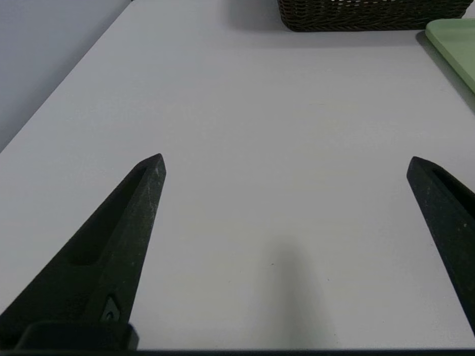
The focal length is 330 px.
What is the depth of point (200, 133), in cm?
28.3
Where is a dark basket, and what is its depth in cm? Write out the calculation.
Location: (372, 14)
Edge pixels: (279, 11), (465, 11)
Apparent size = 465 - 279 = 186 px
Real size ≈ 24.0 cm
Distance = focal length × real size / apparent size = 330 × 24.0 / 186 = 42.6 cm
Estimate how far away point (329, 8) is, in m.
0.406
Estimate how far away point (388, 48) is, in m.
0.395
